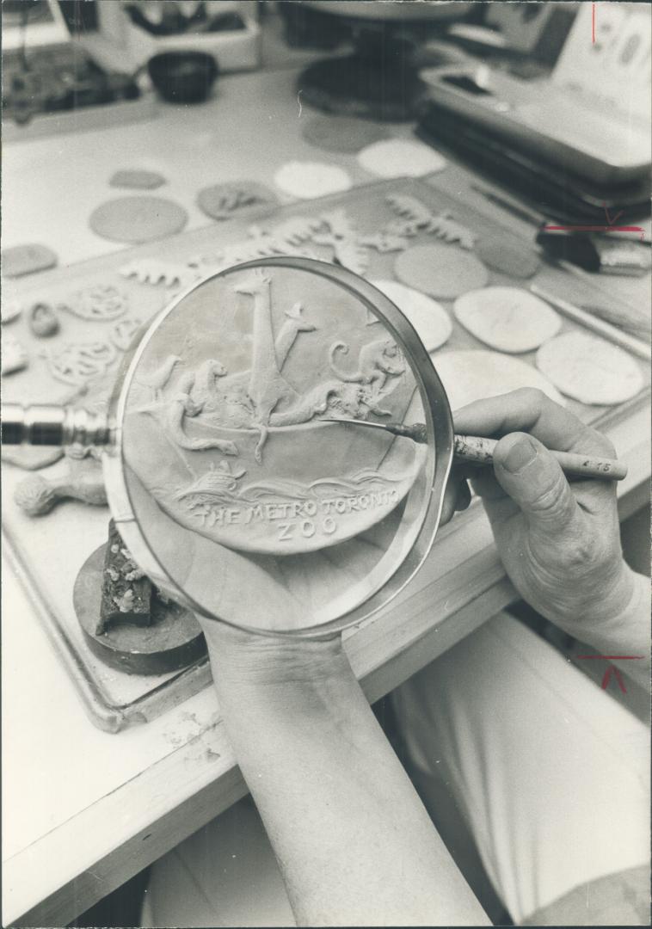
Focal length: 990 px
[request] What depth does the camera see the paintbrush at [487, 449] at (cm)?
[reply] roughly 38.7 cm
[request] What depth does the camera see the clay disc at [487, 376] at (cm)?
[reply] roughly 55.2 cm
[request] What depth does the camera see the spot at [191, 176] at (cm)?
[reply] roughly 67.5 cm
